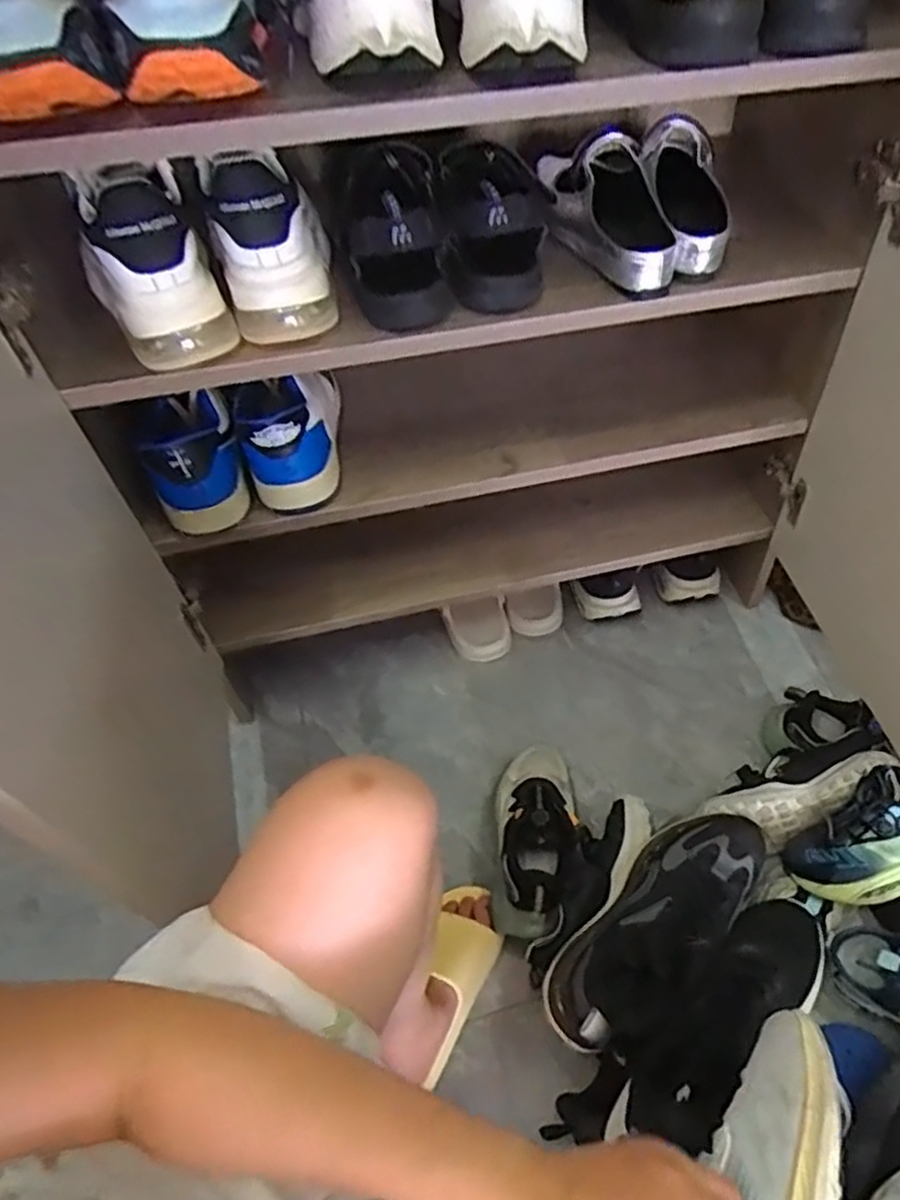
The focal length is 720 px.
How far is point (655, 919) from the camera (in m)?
0.669
